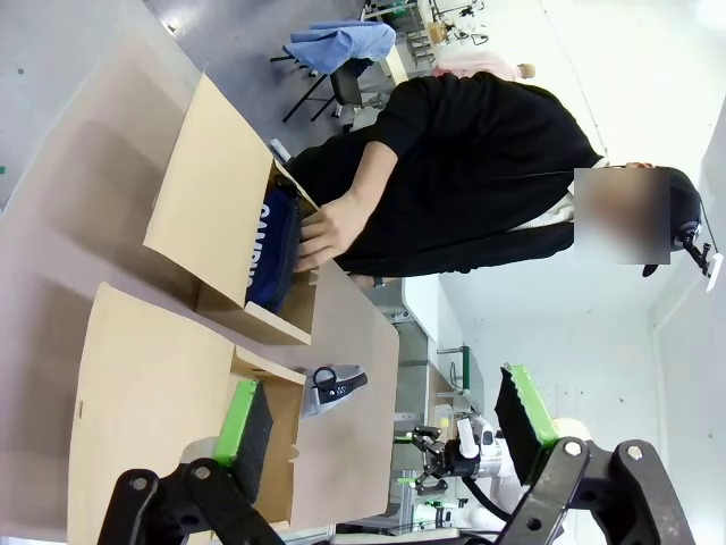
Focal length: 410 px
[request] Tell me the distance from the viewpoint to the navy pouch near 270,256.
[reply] Roughly 2.0ft.
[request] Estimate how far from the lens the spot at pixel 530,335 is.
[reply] 11.9ft, roughly.
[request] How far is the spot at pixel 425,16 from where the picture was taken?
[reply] Close to 10.3ft.
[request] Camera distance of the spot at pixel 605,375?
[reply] Estimated at 10.3ft.
